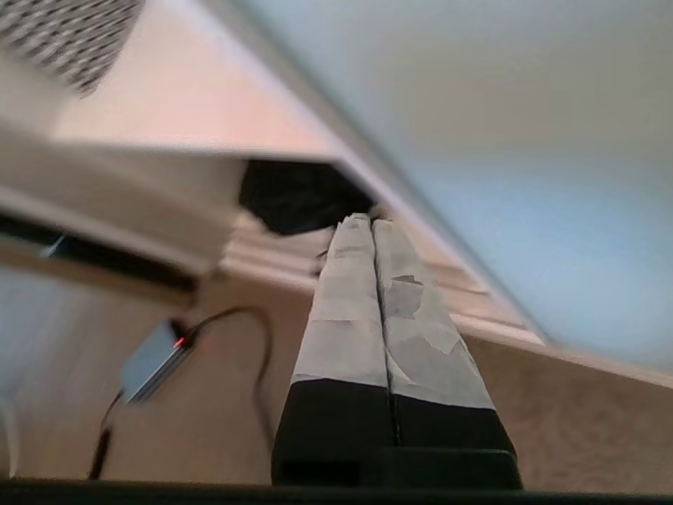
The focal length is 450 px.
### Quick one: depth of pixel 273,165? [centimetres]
approx. 100.3 centimetres

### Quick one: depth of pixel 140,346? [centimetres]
approx. 121.4 centimetres

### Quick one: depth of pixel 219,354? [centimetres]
approx. 114.4 centimetres

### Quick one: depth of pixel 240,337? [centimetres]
approx. 113.2 centimetres

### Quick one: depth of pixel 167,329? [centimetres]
approx. 118.2 centimetres

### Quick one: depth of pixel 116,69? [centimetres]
approx. 68.2 centimetres

